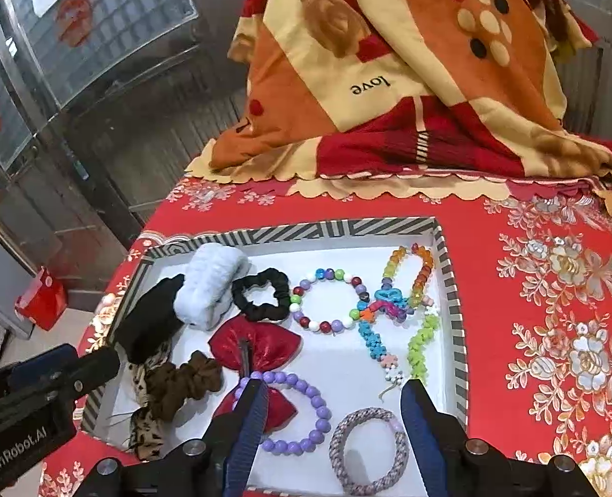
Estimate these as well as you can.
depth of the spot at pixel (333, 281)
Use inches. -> 11.1
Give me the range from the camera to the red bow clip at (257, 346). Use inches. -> 9.4
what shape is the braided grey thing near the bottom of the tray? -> it's a round ring.
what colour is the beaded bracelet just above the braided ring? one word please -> purple
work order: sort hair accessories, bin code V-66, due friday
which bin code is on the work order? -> the bin code is V-66.
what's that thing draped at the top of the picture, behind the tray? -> it's a patterned blanket or cloth with a scalloped edge.
